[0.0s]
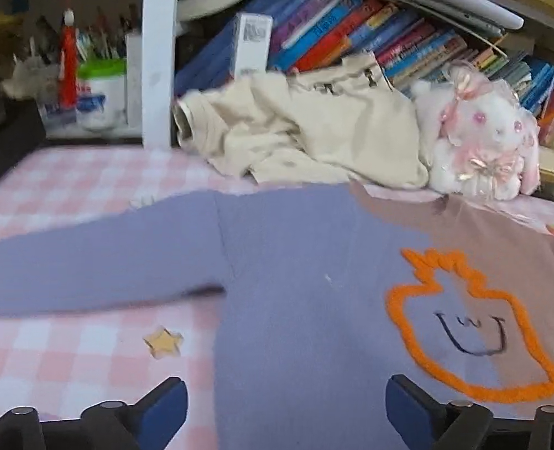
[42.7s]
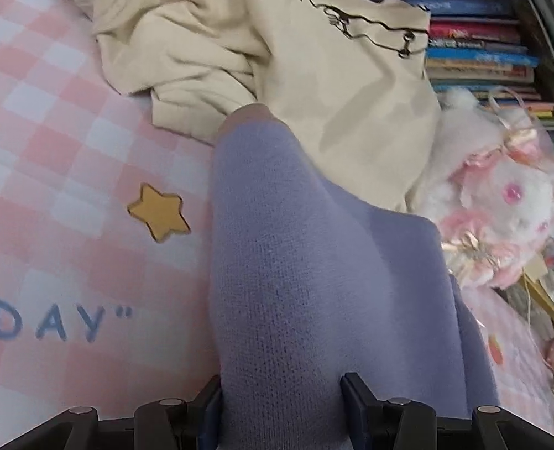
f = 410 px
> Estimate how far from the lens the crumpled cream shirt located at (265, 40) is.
10.1 inches
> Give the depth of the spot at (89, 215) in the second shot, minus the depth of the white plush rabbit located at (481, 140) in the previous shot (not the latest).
-12.1 inches
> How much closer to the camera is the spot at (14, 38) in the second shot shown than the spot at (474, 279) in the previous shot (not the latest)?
6.0 inches
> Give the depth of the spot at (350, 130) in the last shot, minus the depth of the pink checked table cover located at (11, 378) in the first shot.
3.6 inches
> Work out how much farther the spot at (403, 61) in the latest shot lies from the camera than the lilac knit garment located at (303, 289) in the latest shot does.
7.7 inches
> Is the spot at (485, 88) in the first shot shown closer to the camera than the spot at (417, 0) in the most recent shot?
No
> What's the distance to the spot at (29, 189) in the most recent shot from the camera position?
6.4 inches
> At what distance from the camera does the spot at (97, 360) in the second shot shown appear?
5.7 inches
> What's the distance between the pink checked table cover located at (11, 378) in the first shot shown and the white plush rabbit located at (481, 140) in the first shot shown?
21.9 inches
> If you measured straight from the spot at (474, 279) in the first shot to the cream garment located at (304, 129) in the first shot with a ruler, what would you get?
10.3 inches
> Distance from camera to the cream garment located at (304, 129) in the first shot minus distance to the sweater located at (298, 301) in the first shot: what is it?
7.6 inches
